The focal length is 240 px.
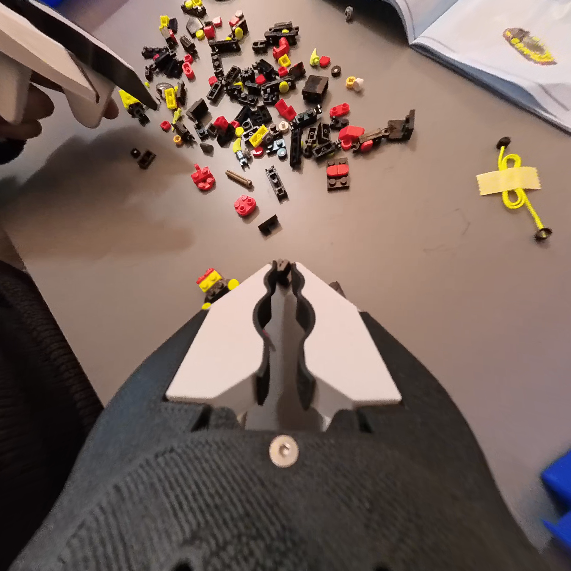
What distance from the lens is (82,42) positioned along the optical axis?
0.546ft

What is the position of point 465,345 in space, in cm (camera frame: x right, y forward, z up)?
(10.7, 14.3, -3.5)

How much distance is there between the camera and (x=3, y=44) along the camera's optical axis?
12.3 cm

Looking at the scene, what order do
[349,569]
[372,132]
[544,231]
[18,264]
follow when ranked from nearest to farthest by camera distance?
[349,569], [544,231], [372,132], [18,264]

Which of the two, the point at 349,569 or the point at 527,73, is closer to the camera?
the point at 349,569

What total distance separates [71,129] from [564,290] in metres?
0.426

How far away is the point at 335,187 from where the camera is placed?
177 mm

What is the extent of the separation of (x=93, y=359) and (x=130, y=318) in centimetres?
4.1

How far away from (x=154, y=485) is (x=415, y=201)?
0.193 meters

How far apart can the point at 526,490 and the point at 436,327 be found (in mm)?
89

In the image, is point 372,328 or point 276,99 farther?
point 276,99

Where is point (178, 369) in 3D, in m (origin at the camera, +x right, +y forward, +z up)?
(-0.032, 0.071, -0.025)

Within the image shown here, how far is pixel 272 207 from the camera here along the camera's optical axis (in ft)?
0.609

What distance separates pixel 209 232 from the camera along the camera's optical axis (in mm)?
191

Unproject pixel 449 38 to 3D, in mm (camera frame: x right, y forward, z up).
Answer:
(125, 183, 189)

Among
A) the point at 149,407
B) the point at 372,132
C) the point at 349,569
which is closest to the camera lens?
the point at 349,569

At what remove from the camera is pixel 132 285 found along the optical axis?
0.193 m

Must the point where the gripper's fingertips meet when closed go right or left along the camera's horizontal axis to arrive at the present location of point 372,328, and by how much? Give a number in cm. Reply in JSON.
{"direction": "right", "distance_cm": 3.1}

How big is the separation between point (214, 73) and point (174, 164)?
0.308 ft

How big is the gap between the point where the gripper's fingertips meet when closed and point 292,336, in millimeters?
50

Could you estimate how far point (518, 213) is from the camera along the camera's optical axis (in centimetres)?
15.3

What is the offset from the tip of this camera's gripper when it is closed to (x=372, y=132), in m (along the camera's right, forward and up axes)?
(0.063, 0.022, 0.097)

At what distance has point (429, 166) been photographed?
0.170m

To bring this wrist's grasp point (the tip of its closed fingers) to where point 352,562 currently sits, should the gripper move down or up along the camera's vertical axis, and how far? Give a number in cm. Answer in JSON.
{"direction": "down", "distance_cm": 5.7}

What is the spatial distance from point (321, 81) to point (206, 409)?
0.782 ft

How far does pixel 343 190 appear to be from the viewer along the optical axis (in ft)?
0.584

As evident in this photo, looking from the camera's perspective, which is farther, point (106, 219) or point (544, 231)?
point (106, 219)
